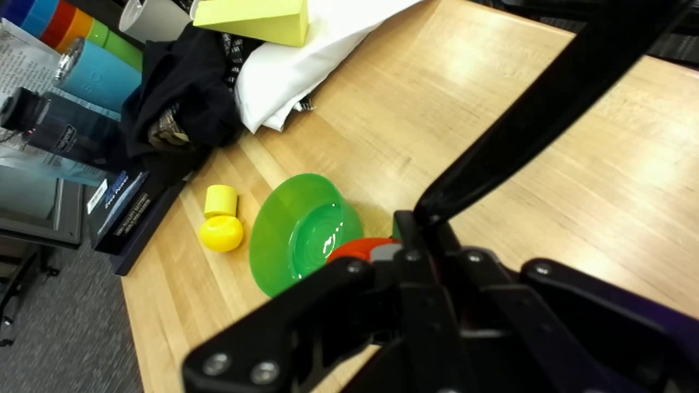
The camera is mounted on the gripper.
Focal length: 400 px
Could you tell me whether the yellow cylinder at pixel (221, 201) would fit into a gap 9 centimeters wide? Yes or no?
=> yes
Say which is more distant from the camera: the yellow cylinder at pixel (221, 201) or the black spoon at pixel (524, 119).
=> the yellow cylinder
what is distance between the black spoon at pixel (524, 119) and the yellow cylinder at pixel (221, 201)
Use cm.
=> about 44.0 centimeters
